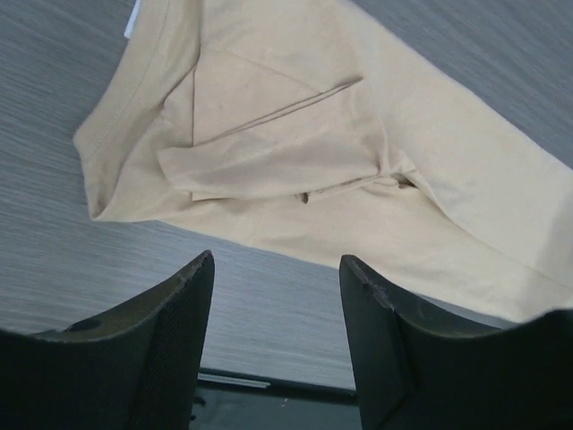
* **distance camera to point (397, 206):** 346 millimetres
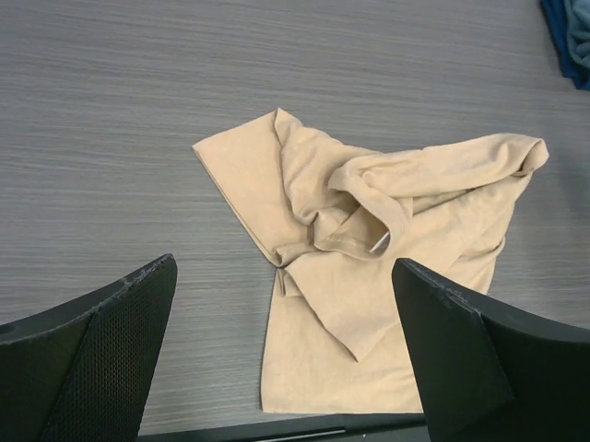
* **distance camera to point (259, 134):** 435 millimetres
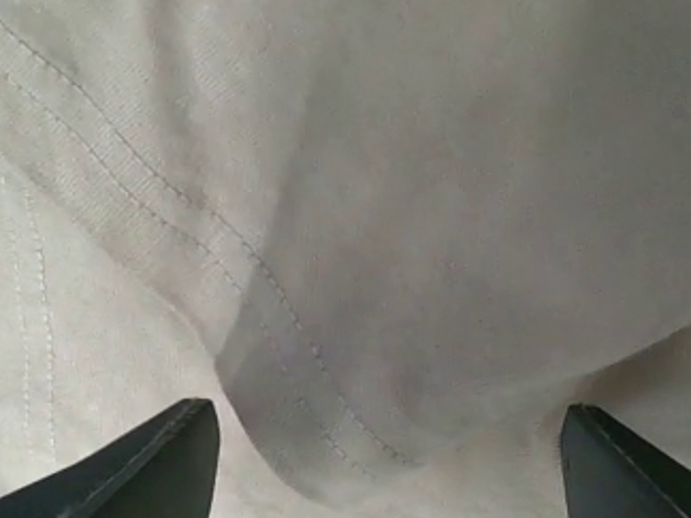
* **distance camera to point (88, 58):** 160 millimetres
